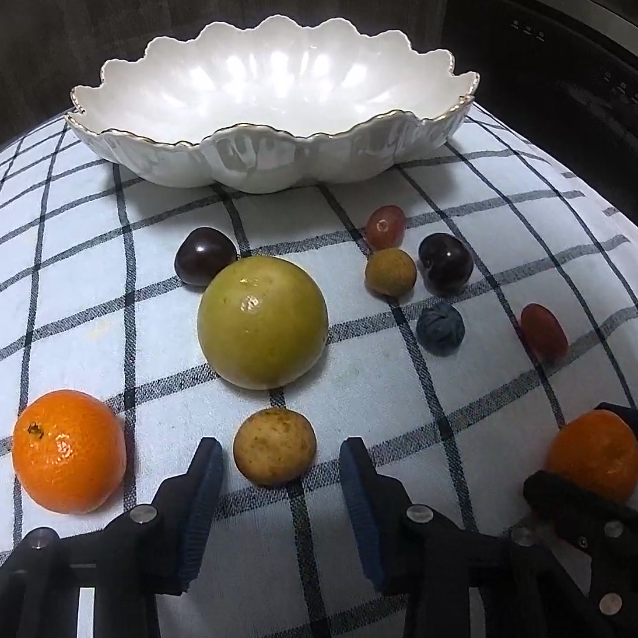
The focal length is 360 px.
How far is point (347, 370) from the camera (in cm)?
14.3
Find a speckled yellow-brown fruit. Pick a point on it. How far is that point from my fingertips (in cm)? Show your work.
Where the fingertips would meet: at (280, 450), depth ≈ 13.1 cm
Speckled yellow-brown fruit: at (389, 269), depth ≈ 14.7 cm
Ahead = object depth - fingertip depth = 14.7 - 13.1 = 1.6 cm
Right of the fingertips ≈ 4.7 cm
Down from the fingertips ≈ -7.3 cm
Straight-line distance = √(ahead² + right² + down²) = √(1.6² + 4.7² + (-7.3)²) = 8.8 cm
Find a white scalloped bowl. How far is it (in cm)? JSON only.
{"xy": [273, 105], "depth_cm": 24.9}
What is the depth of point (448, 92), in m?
0.181
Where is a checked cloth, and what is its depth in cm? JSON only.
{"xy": [46, 281], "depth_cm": 17.2}
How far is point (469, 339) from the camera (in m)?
0.147
